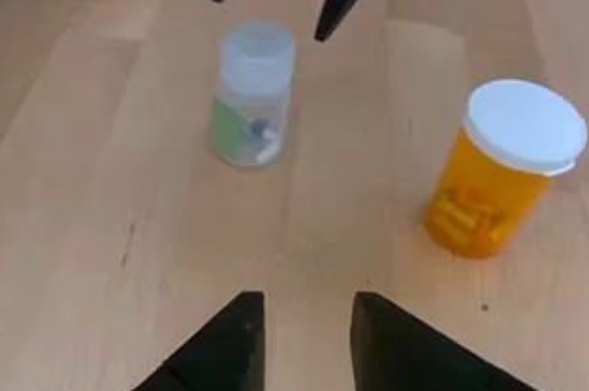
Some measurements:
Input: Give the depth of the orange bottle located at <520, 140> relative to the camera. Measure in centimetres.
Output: 21.9
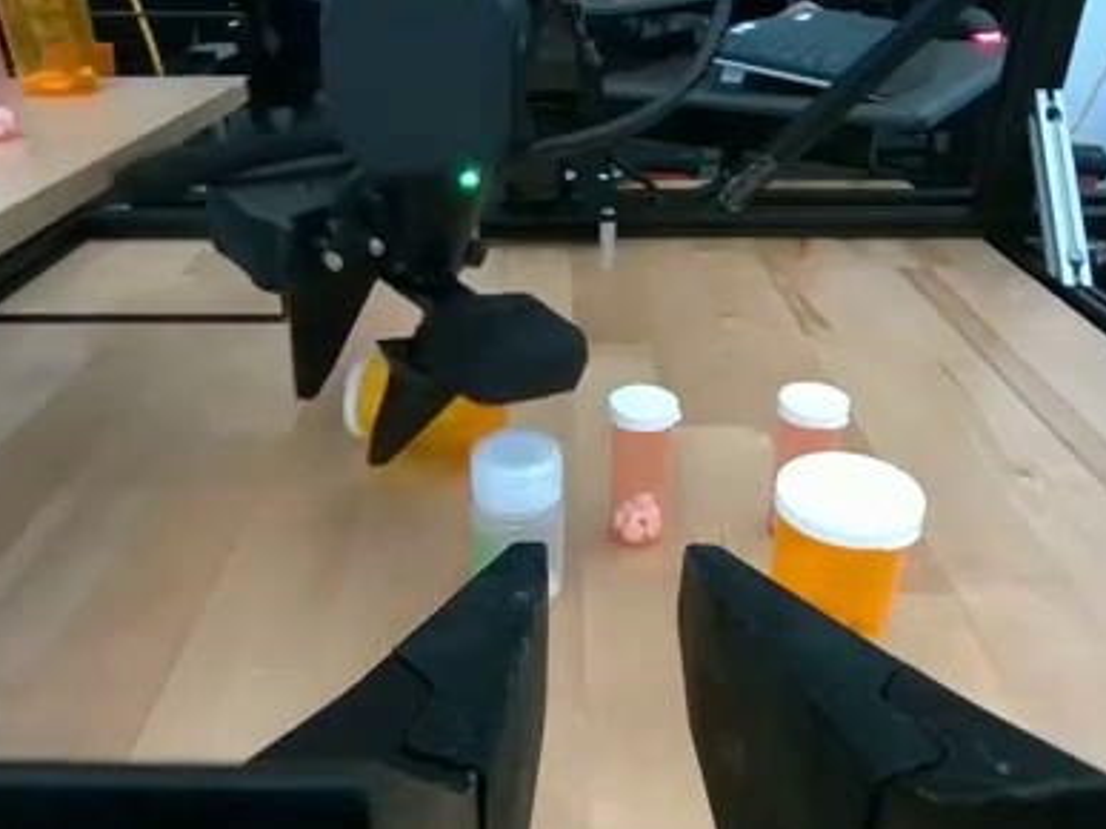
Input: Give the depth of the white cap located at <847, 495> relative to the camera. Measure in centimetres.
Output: 28.4
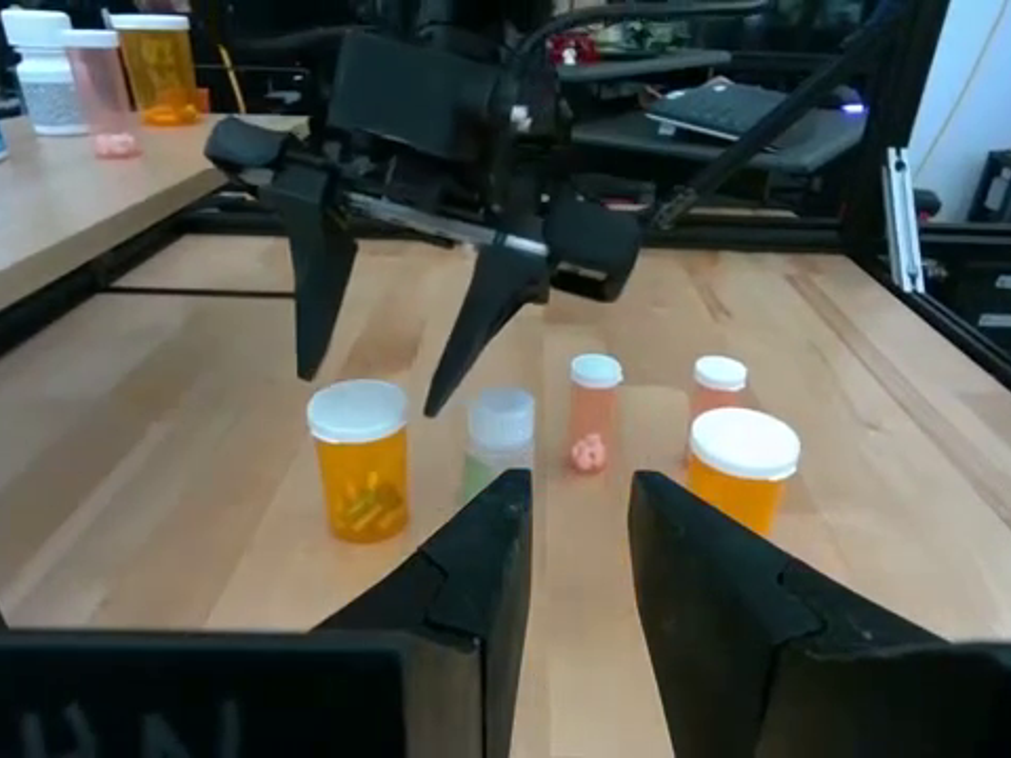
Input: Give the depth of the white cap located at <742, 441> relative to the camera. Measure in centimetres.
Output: 28.5
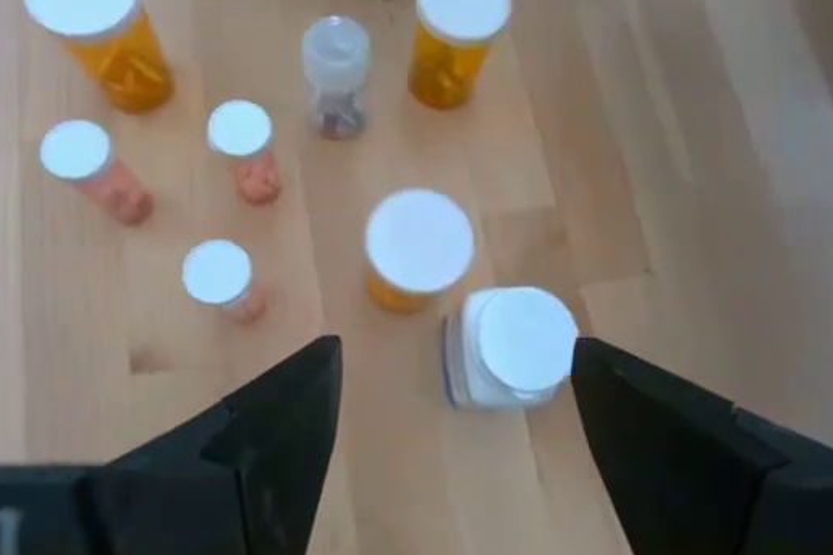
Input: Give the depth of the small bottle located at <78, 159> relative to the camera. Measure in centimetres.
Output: 21.2
